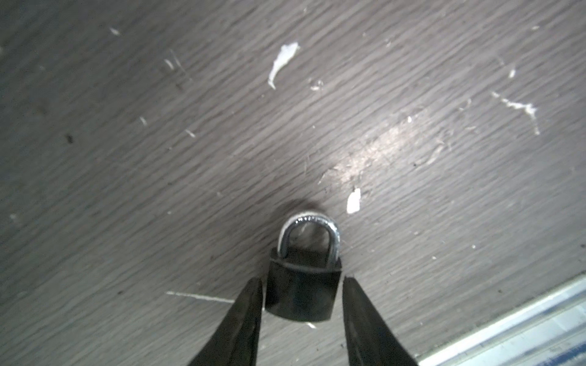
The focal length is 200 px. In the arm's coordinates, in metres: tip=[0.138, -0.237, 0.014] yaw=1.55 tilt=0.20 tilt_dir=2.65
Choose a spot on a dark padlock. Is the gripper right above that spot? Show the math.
Dark padlock: at (304, 291)
Going straight down, the gripper lands at: (298, 293)
Offset right in the picture: about 0.002 m
Offset up in the picture: about 0.005 m
Picture right, in the arm's axes = (cos(yaw), sin(yaw)) = (cos(1.55), sin(1.55)) = (0.021, 1.000)
Picture up, in the arm's axes = (-sin(yaw), cos(yaw)) = (-1.000, 0.021)
Move = offset right * picture right + offset up * picture up = 0.002 * (0.021, 1.000) + 0.005 * (-1.000, 0.021) = (-0.005, 0.002) m
Goal = tip + move = (0.138, -0.237) + (-0.005, 0.002) = (0.133, -0.235) m
Length of the move = sqrt((-0.005)^2 + 0.002^2) = 0.005 m
Lined up (within 0.02 m)? 0.005 < 0.02, so yes
